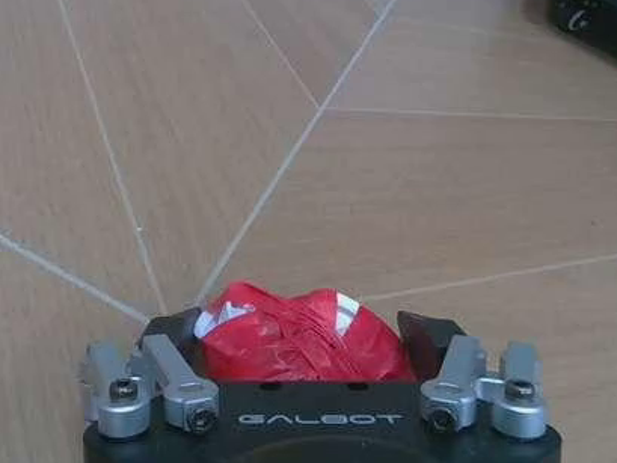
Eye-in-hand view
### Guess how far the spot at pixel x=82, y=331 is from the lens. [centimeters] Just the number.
21

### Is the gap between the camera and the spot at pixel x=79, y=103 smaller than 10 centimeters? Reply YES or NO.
NO

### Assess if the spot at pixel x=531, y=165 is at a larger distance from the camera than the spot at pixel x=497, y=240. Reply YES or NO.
YES

